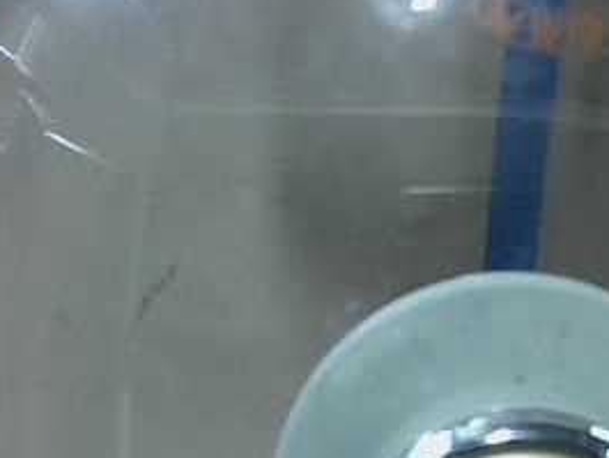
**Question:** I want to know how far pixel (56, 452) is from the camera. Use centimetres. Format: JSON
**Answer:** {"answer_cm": 21.9}

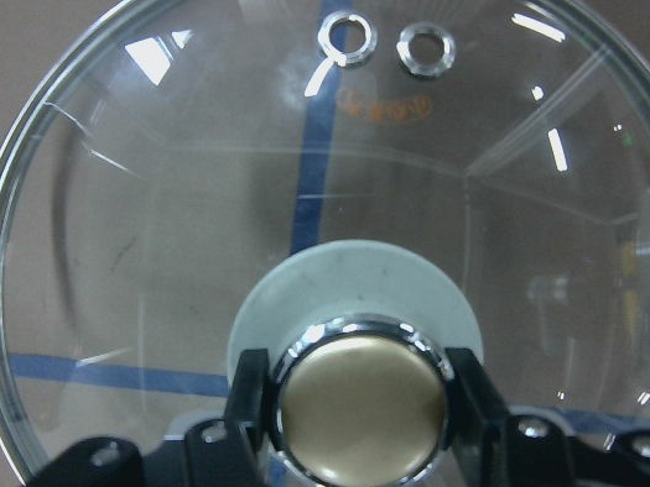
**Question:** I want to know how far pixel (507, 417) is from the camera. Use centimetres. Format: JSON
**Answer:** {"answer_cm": 11.8}

